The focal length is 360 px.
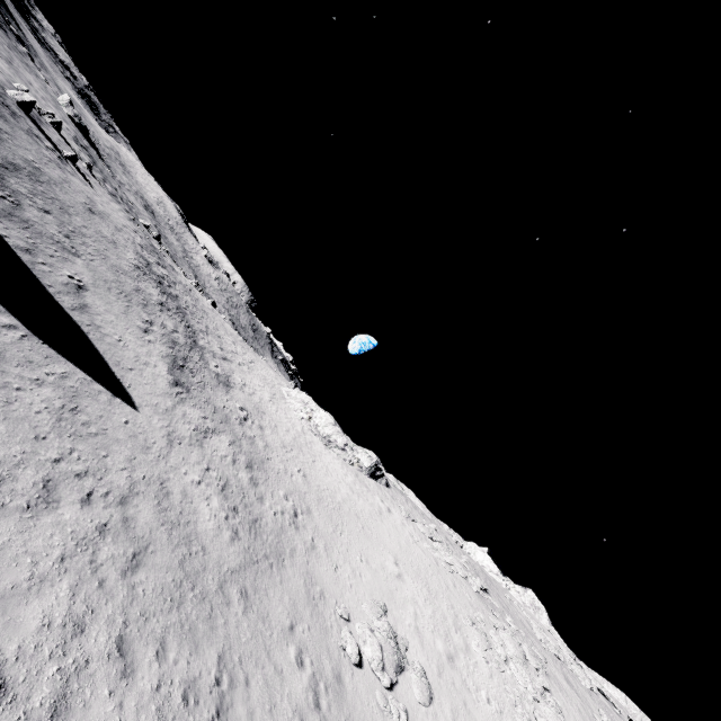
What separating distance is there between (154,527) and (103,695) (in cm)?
463

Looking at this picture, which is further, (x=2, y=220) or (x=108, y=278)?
(x=108, y=278)

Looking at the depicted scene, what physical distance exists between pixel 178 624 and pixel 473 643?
64.2 feet

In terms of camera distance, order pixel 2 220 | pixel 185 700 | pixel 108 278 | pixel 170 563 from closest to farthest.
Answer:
pixel 185 700 → pixel 170 563 → pixel 2 220 → pixel 108 278

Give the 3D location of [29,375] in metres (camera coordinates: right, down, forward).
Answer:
(-9.67, 0.44, 10.54)

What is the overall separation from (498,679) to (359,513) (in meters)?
12.0

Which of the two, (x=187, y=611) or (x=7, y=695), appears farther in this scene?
(x=187, y=611)

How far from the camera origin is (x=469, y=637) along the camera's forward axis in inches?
862

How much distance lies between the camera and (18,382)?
9.99m

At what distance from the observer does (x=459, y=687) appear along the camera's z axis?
17.5 metres

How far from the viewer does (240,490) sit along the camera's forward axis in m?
16.8

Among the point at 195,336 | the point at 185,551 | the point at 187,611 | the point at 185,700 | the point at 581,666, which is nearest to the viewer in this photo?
the point at 185,700

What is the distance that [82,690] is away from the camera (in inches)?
248

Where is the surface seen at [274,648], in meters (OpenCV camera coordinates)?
(-2.68, 8.96, 11.22)

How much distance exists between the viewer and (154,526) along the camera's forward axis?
35.3 ft

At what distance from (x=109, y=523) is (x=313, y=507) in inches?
547

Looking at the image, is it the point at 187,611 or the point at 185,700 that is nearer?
the point at 185,700

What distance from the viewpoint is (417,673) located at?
16.0 metres

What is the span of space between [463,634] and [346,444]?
18.2 meters

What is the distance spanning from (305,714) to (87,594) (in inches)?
283

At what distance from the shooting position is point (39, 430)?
9.51 meters

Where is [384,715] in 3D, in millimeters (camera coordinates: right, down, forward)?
(870, 12763, 12945)

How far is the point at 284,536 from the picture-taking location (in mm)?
16875
